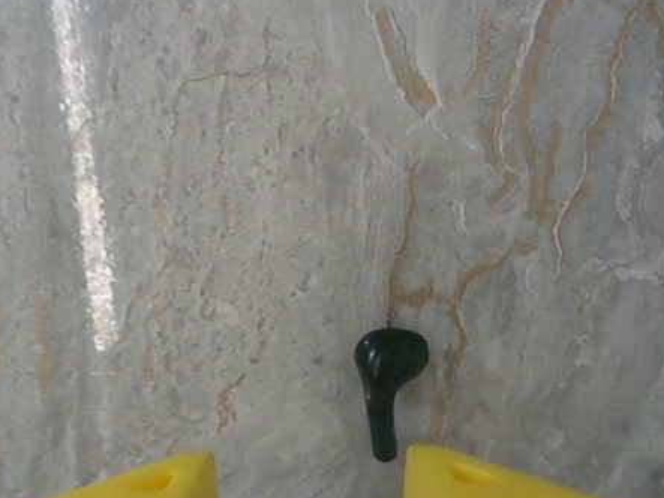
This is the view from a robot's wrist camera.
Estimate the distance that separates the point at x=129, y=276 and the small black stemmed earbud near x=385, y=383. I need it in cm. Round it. ~7 cm
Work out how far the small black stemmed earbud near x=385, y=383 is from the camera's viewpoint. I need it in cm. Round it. Looks like 13 cm.
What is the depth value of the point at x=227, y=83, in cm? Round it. Depth: 13 cm.
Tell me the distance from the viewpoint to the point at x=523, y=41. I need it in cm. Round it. 13 cm.
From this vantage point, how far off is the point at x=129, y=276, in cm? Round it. The point at x=129, y=276 sits about 14 cm away.
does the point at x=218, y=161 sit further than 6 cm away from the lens yes
